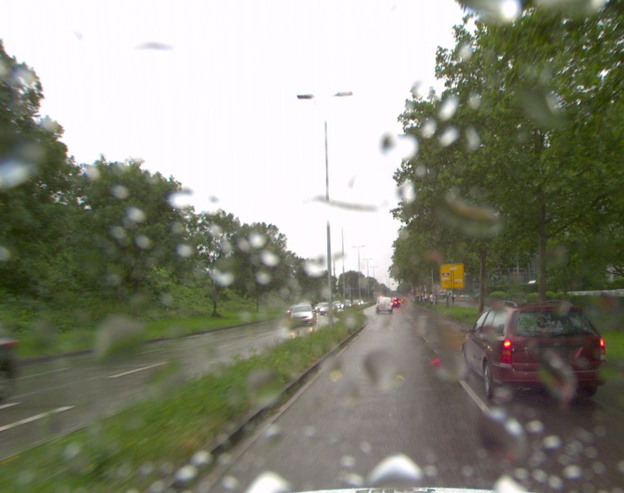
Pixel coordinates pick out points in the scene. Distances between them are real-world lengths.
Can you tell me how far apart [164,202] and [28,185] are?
43.6ft

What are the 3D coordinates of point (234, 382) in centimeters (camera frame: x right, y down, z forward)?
(-87, 160, 598)

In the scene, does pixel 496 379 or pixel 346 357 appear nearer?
pixel 496 379

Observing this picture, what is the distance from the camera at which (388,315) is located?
5417 cm

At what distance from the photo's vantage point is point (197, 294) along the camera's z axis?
62220 mm

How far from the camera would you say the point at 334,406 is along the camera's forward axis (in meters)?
6.95

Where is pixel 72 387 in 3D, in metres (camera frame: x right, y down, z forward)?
(-4.72, 2.85, 10.70)

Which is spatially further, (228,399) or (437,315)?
(437,315)

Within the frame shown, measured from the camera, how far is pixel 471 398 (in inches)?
270

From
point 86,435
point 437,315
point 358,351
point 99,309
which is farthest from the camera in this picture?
point 437,315

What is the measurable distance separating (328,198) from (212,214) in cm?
2850

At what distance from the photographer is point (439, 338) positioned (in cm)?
5285

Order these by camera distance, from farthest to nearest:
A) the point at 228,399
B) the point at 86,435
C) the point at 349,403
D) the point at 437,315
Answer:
the point at 437,315 → the point at 349,403 → the point at 228,399 → the point at 86,435

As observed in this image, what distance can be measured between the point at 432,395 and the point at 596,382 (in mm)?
2481

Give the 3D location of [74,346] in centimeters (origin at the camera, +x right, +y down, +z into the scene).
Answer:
(-966, 421, 2226)

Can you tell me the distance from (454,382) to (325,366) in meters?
3.66

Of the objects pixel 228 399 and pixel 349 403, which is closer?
pixel 228 399

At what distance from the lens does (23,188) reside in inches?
804

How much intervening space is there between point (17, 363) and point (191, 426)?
6.89 metres

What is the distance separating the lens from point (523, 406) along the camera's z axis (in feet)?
19.6

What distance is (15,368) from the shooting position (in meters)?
10.0

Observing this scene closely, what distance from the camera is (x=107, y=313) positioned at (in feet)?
122

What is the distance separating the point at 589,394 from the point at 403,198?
3312 centimetres
